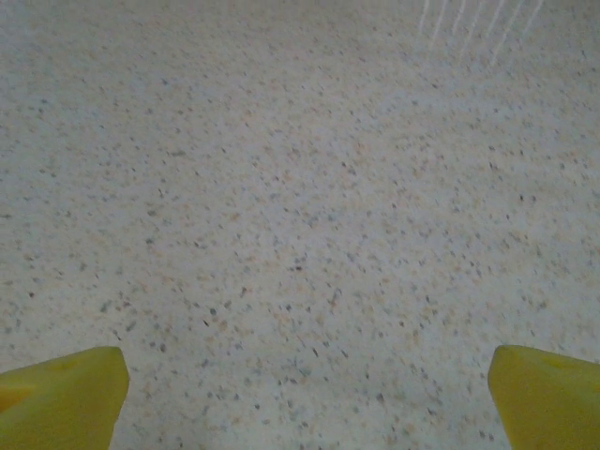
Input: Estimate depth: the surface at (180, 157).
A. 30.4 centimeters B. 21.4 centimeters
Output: B
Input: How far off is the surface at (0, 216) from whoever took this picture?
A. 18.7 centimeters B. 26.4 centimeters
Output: A
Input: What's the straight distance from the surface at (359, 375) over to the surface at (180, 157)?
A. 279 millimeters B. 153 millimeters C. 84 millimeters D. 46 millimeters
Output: B
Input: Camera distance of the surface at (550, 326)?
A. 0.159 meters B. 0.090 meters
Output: A
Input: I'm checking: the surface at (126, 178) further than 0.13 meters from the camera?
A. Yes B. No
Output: A
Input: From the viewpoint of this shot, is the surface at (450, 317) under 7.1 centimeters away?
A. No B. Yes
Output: A
